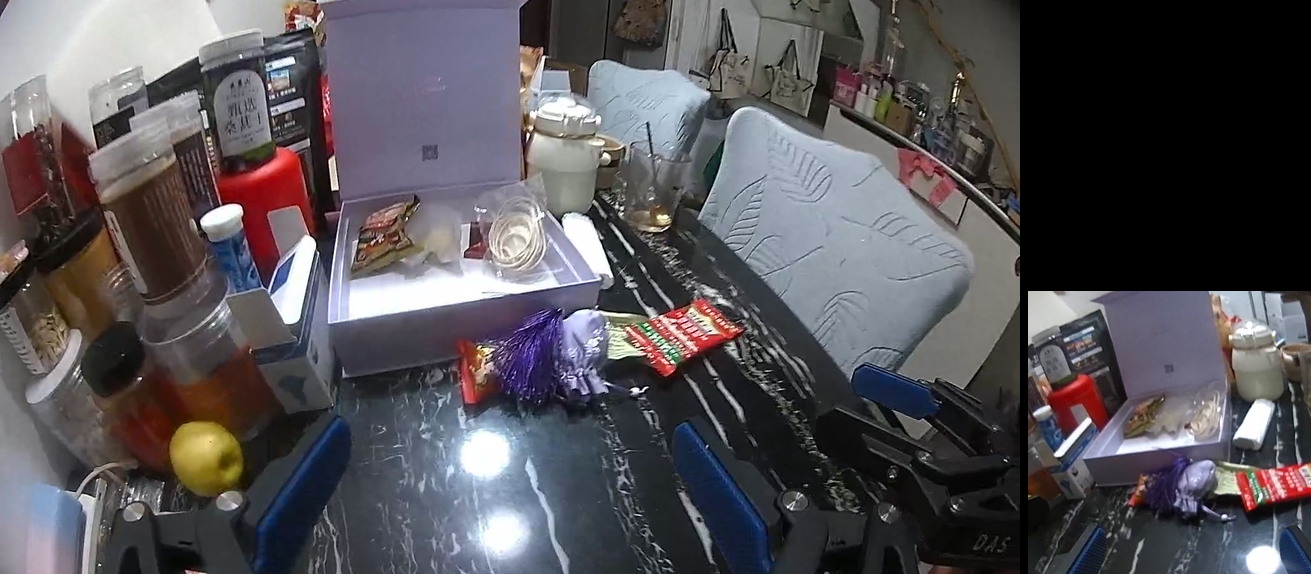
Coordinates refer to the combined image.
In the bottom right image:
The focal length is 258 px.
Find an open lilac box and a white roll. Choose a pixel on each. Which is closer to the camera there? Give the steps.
Open lilac box: pixel (1157, 459), depth ≈ 35.6 cm
White roll: pixel (1253, 426), depth ≈ 40.3 cm
Comparison: 35.6 < 40.3
Closer: open lilac box
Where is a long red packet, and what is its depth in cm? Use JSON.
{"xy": [1290, 485], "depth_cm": 28.9}
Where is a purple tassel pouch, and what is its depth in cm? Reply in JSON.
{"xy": [1191, 485], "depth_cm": 30.1}
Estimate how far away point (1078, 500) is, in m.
0.393
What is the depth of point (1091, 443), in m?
0.425
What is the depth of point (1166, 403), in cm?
50.5
